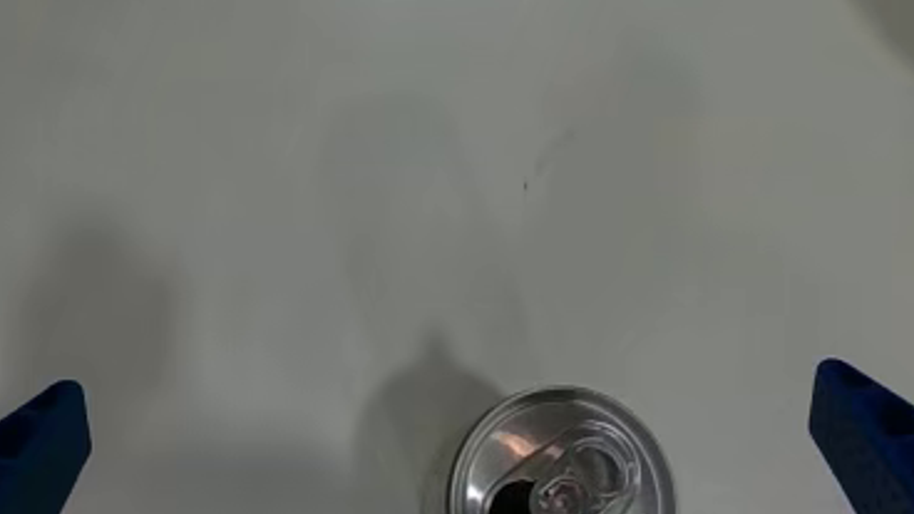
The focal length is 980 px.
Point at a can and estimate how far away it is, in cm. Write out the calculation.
Location: (552, 505)
Endpoints: (448, 507), (674, 507)
Size in the image = 674 - 448 = 226 px
Actual size: about 5.1 cm
Depth = focal length * actual size / size in the image = 980 * 5.1 / 226 = 22.1 cm
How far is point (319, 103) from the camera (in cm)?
35.2
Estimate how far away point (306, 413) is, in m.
0.314
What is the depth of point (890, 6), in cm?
39.0
